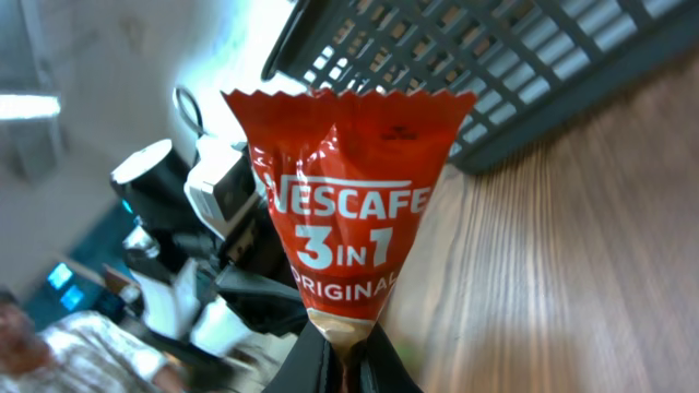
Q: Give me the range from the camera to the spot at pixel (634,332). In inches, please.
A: 8.0
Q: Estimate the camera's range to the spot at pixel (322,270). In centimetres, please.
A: 6.7
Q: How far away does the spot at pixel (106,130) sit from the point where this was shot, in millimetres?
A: 3248
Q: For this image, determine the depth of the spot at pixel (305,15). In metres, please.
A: 0.324
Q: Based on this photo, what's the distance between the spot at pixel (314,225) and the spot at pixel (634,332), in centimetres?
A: 23.4
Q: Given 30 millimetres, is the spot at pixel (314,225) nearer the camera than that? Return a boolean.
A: False
